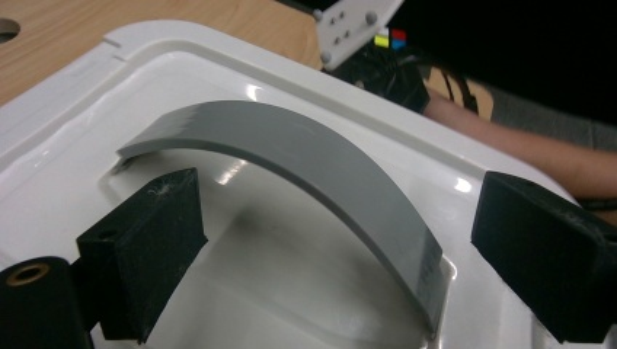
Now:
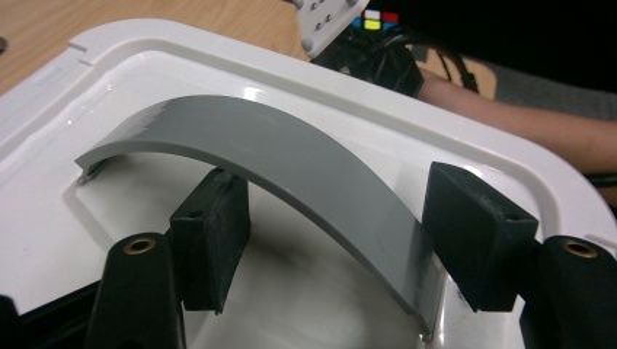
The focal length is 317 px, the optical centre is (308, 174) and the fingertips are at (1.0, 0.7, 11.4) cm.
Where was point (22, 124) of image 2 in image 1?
[59, 112]
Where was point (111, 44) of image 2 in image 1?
[143, 42]
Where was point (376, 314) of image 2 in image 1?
[381, 309]
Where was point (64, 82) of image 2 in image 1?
[99, 75]
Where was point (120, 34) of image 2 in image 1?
[152, 33]
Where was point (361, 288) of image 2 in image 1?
[371, 286]
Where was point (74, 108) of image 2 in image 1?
[108, 100]
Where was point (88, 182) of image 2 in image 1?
[120, 172]
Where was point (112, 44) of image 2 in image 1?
[145, 42]
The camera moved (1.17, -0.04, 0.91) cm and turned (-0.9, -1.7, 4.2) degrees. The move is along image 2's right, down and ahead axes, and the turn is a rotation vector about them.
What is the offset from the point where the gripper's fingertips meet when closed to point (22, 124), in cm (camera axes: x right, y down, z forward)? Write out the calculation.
Same point in image 1: (59, 112)
Lens distortion: small
Without the rotation = (59, 112) rotated by (0.9, 1.7, -4.2) degrees = (69, 126)
Parallax in x = 69 - 22 = 47 px
Pixels from centre = 69 - 308 = -239 px
Depth = (focal length · move right - pixels from centre · move ahead) / parallax = (317 · 1.17 - (-239) · 0.91) / 47 = (370.89 - (-217.49)) / 47 = 588.38 / 47 = 12.5 cm
Right of the camera = (x - centre x) · depth / focal length = (22 - 308) · 12.5 / 317 = -11.3 cm
Down from the camera = (y - centre y) · depth / focal length = (124 - 174) · 12.5 / 317 = -2.0 cm
Offset = (right, down, depth) - fingertips = (-11.3, -2.0, 12.5) - (1.0, 0.7, 11.4) = (-12.3, -2.7, 1.1) cm
Would the fingertips close on that exact spot? no
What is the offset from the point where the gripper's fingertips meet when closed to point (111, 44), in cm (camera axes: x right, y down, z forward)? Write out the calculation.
Same point in image 1: (143, 42)
Lens distortion: small
Without the rotation = (143, 42) rotated by (0.9, 1.7, -4.2) degrees = (145, 50)
Parallax in x = 145 - 111 = 34 px
Pixels from centre = 145 - 308 = -163 px
Depth = (focal length · move right - pixels from centre · move ahead) / parallax = (317 · 1.17 - (-163) · 0.91) / 34 = (370.89 - (-148.33)) / 34 = 519.22 / 34 = 15.3 cm
Right of the camera ≈ -9.6 cm
Down from the camera ≈ -6.4 cm
Offset = (right, down, depth) - fingertips = (-9.6, -6.4, 15.3) - (1.0, 0.7, 11.4) = (-10.6, -7.1, 3.9) cm
Would the fingertips close on that exact spot? no
